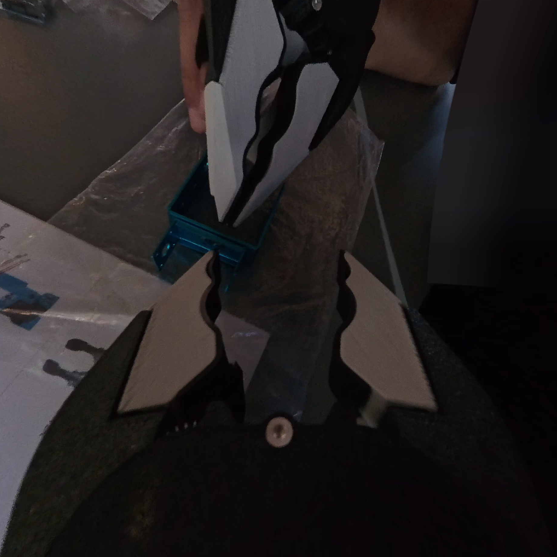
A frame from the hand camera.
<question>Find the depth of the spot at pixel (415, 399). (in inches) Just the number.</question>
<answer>2.4</answer>
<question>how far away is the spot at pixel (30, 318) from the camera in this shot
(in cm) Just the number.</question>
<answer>12.3</answer>
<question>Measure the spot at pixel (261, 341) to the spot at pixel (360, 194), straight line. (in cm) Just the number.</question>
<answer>15.8</answer>
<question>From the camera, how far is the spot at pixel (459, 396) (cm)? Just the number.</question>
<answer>6.2</answer>
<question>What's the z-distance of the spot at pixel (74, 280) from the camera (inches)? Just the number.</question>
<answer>5.3</answer>
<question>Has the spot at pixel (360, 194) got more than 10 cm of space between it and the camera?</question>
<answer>Yes</answer>
